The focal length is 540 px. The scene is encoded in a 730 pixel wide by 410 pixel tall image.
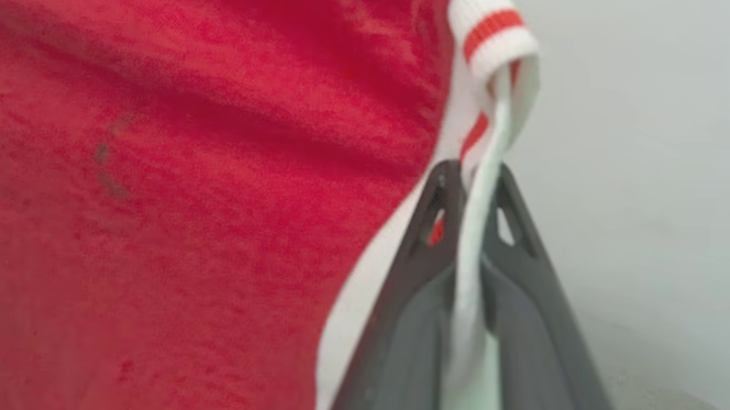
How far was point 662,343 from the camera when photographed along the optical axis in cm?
68.5

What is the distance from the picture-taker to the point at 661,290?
64.2 centimetres

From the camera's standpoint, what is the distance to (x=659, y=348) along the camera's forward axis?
693 millimetres

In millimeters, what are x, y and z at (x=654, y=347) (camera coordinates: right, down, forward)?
(391, 197, 694)

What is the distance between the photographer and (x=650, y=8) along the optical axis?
0.474 m

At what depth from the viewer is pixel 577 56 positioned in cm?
53.5

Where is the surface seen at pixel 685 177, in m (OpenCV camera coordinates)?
(0.355, -0.028, 0.548)

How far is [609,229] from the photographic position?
2.070 ft

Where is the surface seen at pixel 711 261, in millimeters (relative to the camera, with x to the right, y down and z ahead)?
(410, 70, 587)

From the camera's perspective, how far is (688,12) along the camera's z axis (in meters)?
0.458

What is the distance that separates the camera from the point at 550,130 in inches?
23.53

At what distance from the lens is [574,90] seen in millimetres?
558
